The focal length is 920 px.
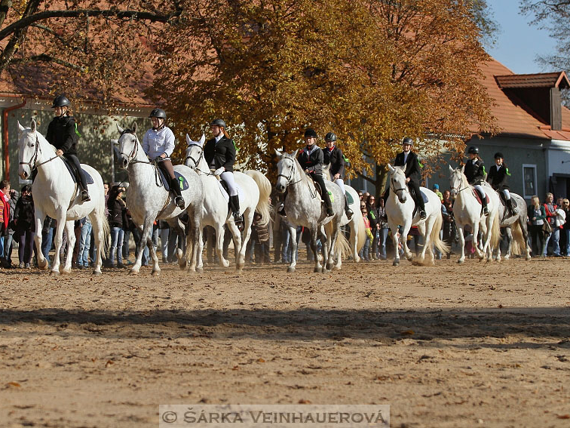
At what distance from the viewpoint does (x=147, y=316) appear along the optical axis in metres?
10.6

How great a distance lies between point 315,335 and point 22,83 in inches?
1038

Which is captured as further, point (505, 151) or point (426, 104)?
point (505, 151)

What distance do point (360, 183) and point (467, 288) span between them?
30.5 meters

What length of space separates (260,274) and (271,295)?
15.3 ft

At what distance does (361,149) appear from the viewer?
33253mm

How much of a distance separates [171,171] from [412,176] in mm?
7269

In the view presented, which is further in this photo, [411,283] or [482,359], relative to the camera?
[411,283]

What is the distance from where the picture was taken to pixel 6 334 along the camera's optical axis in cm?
917

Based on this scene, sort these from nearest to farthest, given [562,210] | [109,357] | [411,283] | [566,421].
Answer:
1. [566,421]
2. [109,357]
3. [411,283]
4. [562,210]

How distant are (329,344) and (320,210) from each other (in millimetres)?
10427

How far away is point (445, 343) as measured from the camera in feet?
29.4

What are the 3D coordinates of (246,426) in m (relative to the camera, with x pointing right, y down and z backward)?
(-0.23, 1.26, -5.44)

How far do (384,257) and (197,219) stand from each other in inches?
464

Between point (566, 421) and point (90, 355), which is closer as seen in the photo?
point (566, 421)

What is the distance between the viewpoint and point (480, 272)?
19878mm

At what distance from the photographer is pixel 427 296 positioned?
1392 centimetres

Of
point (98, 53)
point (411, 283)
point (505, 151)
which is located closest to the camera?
point (411, 283)

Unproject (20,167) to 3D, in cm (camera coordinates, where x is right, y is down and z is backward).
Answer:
(-455, -79, -1575)

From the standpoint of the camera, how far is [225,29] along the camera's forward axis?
2929 centimetres

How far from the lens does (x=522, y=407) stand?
609cm

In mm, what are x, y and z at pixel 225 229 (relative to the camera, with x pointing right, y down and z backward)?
(-1623, 434, -25155)

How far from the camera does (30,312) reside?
10.9 m
